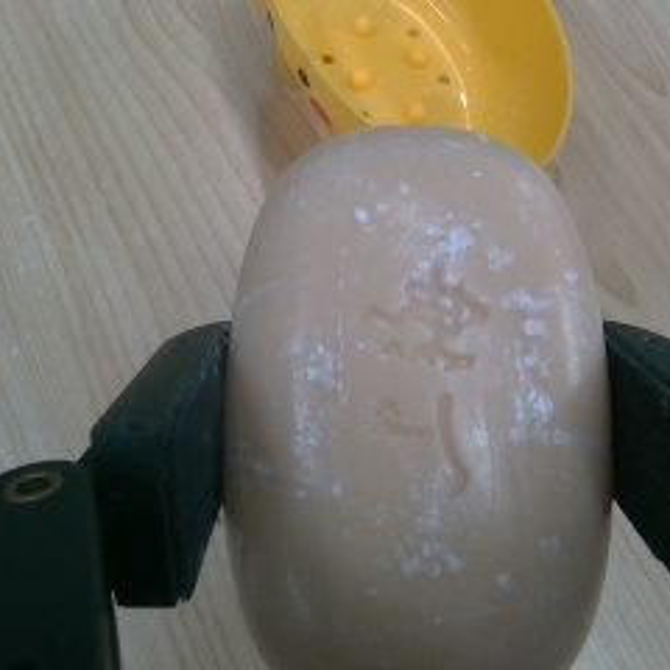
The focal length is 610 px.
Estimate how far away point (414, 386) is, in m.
0.076
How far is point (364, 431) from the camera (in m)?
0.075
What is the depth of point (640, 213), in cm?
22.2
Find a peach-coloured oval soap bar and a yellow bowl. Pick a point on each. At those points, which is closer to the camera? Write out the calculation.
Peach-coloured oval soap bar: pixel (420, 487), depth: about 7.3 cm
Yellow bowl: pixel (459, 62), depth: about 20.1 cm
Compare the depths: 7.3 < 20.1
Closer to the camera: peach-coloured oval soap bar
